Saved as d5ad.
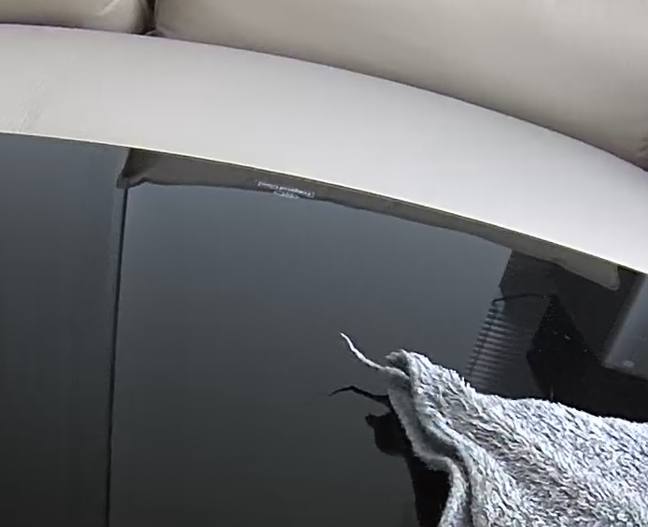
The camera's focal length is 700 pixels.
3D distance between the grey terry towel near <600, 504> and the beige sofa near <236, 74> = 77.0 centimetres.
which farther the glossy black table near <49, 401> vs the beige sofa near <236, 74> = The beige sofa.
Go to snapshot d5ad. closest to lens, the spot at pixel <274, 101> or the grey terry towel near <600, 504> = The grey terry towel near <600, 504>.
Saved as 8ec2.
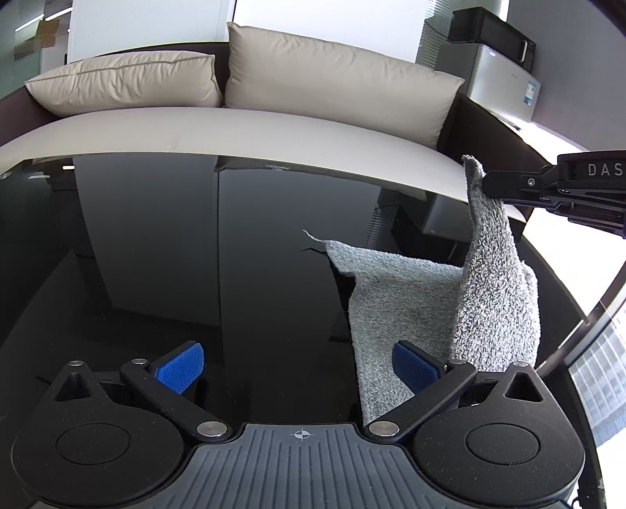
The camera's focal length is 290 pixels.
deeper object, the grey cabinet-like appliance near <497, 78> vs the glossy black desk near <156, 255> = The grey cabinet-like appliance.
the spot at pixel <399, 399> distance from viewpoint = 16.1 centimetres.
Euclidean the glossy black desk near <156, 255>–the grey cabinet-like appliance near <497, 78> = 166.0 centimetres.
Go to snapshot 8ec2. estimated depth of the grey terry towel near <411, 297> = 23.7 centimetres.
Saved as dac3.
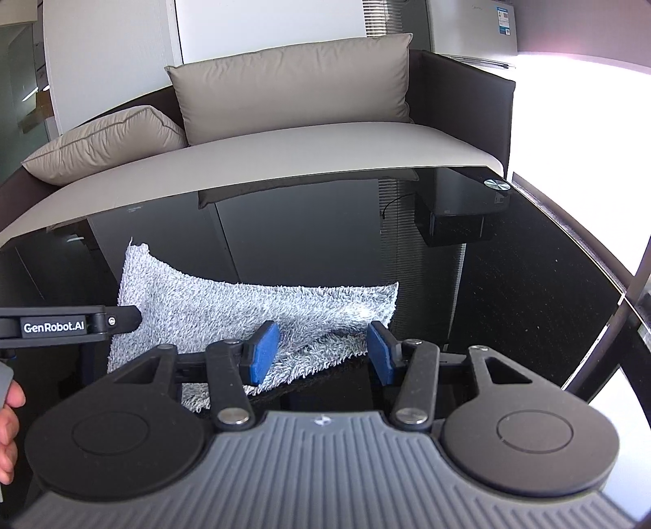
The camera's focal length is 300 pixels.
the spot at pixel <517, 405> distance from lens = 5.5 centimetres.
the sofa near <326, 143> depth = 76.6 centimetres.
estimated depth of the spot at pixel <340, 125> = 95.7 centimetres.
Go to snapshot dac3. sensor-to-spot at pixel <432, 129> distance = 88.5 centimetres.
